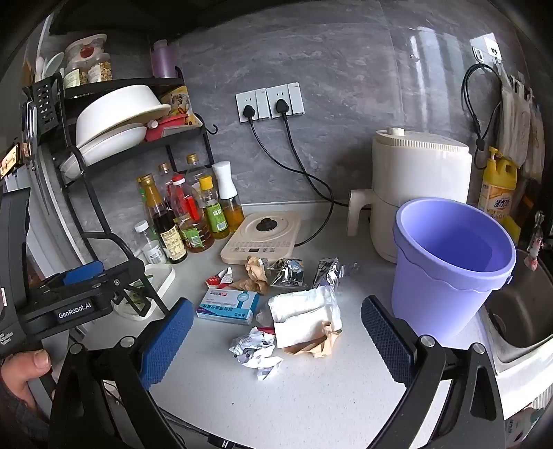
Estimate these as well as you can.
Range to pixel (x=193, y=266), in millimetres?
Somewhere near 514 millimetres.
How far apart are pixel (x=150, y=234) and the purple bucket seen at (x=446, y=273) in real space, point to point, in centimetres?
I'd say 61.6 centimetres.
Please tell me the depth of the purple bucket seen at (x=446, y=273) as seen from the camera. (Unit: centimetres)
I'd estimate 15.8 centimetres.
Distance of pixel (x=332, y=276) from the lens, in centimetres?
I'd say 33.6 centimetres.
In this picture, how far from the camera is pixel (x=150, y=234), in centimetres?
Approximately 50.4 centimetres.
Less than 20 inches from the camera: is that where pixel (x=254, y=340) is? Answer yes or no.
yes
